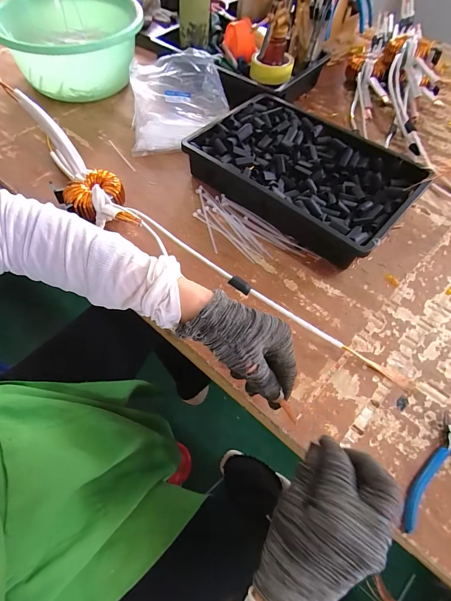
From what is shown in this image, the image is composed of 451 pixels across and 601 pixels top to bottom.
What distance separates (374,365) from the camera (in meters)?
0.407

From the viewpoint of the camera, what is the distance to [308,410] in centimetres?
36.7

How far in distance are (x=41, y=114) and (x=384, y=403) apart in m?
0.687

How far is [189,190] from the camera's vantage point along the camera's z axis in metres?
0.569

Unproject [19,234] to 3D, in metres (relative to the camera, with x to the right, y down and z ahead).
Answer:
(-0.183, -0.057, 0.260)

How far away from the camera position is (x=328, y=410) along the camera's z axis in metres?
0.369

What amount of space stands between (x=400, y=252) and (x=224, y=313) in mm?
401

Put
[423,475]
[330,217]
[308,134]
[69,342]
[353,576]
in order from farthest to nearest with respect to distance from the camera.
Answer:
[69,342]
[308,134]
[330,217]
[423,475]
[353,576]

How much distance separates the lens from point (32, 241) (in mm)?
263

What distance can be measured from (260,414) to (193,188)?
0.417 meters

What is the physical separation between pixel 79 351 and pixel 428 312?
27.07 inches

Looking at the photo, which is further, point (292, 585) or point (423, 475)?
point (423, 475)

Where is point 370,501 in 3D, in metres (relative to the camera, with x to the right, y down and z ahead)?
(0.107, 0.150, 0.218)

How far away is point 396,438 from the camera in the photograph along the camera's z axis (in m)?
0.357

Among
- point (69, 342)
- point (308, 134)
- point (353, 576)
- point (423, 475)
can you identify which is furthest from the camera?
point (69, 342)

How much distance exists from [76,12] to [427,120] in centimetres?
85.6

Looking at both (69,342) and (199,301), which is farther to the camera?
(69,342)

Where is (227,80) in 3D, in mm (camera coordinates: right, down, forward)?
(0, -475, 699)

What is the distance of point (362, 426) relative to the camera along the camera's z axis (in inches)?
14.23

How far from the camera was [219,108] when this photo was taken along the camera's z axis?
683 mm

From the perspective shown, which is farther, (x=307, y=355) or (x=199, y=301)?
(x=307, y=355)

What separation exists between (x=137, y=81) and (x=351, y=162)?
0.462m

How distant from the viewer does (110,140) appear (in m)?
0.632
